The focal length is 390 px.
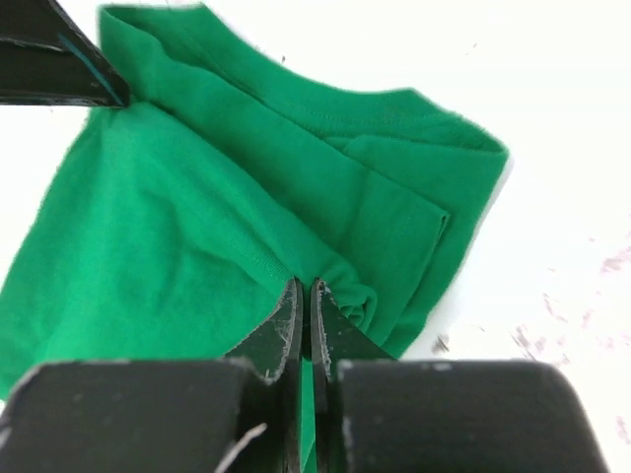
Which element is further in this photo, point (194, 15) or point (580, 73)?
point (194, 15)

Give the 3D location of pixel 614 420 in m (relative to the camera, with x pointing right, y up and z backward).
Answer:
(0.128, -0.078, -0.163)

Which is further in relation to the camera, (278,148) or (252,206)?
(278,148)

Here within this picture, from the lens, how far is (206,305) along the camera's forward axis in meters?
0.185

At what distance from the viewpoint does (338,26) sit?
7.86 inches

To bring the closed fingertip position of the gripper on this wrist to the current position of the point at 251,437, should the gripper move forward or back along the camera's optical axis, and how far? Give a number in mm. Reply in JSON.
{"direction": "back", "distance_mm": 108}

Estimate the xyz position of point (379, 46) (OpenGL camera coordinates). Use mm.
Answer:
(33, 96, -194)

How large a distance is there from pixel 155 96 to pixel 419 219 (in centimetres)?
15.0

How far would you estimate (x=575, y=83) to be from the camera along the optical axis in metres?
0.171

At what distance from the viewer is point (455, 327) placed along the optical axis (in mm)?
180

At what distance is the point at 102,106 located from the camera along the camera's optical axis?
19.6cm

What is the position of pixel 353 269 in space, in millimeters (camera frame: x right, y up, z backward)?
(18, -14, -171)

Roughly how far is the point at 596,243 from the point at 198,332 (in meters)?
0.185

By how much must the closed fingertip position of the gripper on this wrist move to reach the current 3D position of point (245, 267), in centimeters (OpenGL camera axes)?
(-2.8, 0.7, -2.4)

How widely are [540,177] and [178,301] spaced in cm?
17.9

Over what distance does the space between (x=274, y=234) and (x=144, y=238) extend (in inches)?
2.86

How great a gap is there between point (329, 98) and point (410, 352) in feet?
0.435

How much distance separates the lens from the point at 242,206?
0.561 ft

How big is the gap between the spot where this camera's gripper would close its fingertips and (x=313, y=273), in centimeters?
1.4

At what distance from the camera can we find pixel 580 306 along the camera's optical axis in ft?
0.549

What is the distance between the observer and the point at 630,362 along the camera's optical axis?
16.2cm

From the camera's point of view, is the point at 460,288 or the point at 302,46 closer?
the point at 460,288

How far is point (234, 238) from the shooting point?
0.564 ft

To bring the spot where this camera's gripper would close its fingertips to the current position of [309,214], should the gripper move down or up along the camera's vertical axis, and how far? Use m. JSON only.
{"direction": "up", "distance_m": 0.032}

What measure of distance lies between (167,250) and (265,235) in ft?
0.188
